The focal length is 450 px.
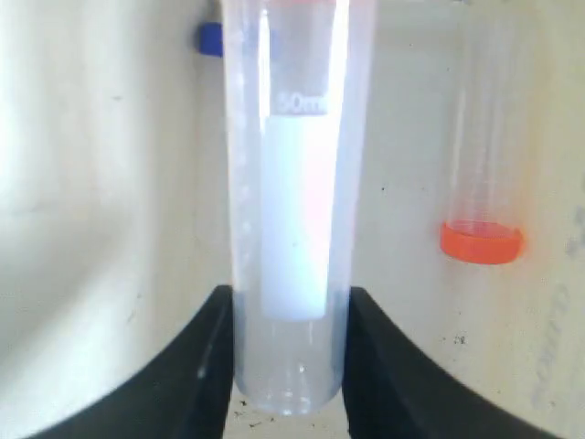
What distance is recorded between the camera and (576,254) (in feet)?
0.548

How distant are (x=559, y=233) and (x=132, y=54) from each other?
17.6 centimetres

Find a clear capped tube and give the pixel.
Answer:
(291, 230)

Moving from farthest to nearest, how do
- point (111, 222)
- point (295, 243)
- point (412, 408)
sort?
point (111, 222)
point (295, 243)
point (412, 408)

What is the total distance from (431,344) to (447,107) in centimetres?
12.7

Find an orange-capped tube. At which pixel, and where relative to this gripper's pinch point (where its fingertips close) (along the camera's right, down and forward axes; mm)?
(482, 240), offset (86, -14, 82)

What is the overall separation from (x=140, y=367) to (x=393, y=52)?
0.175 meters

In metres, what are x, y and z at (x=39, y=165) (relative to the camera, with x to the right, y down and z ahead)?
(-0.066, -0.009, 0.120)

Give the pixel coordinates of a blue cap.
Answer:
[211,38]

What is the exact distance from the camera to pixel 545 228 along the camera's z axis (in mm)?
191

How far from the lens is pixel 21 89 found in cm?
11.0

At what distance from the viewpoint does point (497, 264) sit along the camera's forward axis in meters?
0.202

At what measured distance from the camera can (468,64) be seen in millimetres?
200

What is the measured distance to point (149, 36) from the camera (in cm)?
16.4

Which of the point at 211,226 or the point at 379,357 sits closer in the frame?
the point at 379,357

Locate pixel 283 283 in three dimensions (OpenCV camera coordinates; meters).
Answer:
(-0.002, 0.019, 0.101)

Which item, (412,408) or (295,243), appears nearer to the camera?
(412,408)

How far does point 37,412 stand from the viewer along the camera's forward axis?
0.429 ft

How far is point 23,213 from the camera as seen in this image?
117 mm

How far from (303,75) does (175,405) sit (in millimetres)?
69
